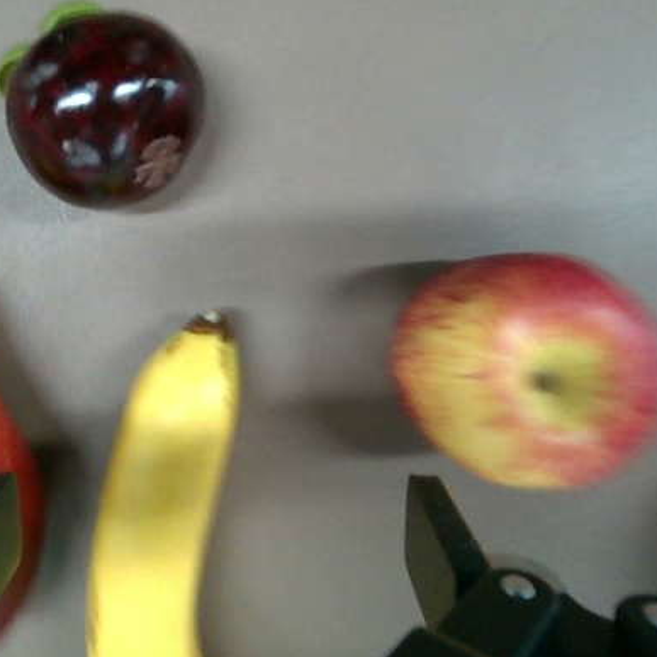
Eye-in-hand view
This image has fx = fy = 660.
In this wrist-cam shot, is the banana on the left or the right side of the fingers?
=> Left
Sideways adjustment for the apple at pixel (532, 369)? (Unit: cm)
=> Right: 8.7 cm
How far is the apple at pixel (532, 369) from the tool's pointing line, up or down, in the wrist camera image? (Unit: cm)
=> Up: 3.1 cm
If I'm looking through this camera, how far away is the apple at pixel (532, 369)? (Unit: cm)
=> 18.0 cm
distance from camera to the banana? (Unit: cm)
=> 20.6 cm
